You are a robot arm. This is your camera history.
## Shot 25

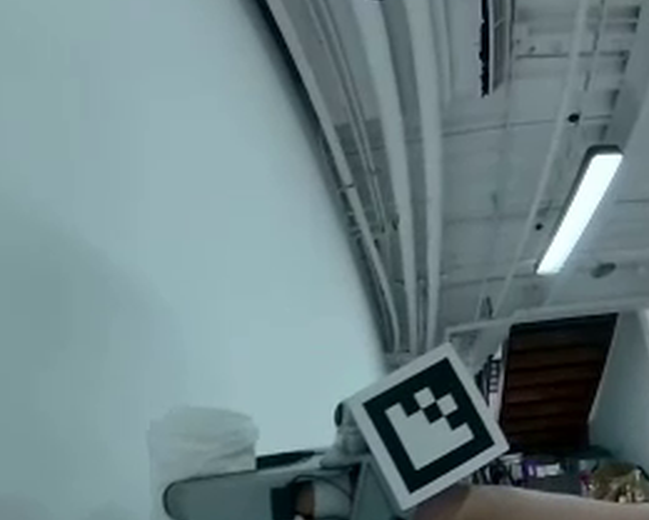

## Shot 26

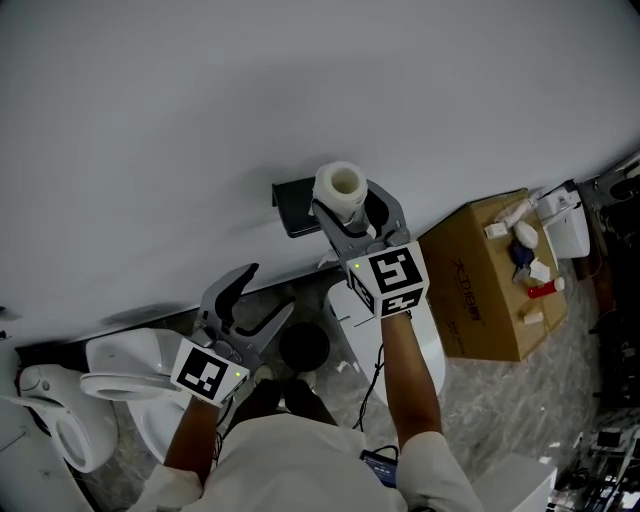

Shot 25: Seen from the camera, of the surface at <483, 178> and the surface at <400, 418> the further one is the surface at <483, 178>.
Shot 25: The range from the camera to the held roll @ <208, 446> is 8.1in.
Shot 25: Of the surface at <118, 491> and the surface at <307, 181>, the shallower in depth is the surface at <118, 491>.
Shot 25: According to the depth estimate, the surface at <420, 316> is 133.6in from the camera.
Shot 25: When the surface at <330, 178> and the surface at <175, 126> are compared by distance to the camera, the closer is the surface at <175, 126>.
